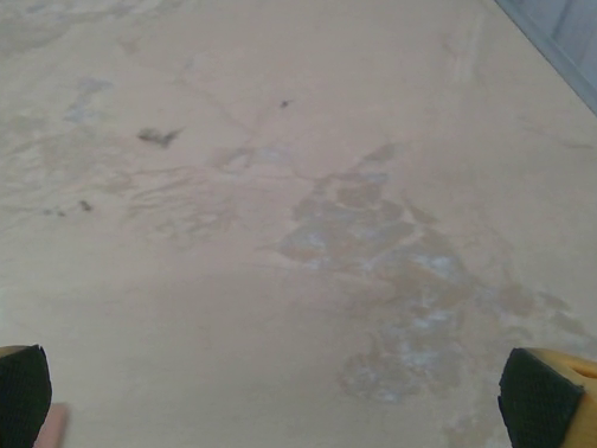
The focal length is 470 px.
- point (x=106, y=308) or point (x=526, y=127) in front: Point (x=106, y=308).
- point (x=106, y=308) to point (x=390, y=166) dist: 19.9 cm.
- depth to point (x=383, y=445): 21.5 cm.
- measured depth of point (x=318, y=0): 45.4 cm.
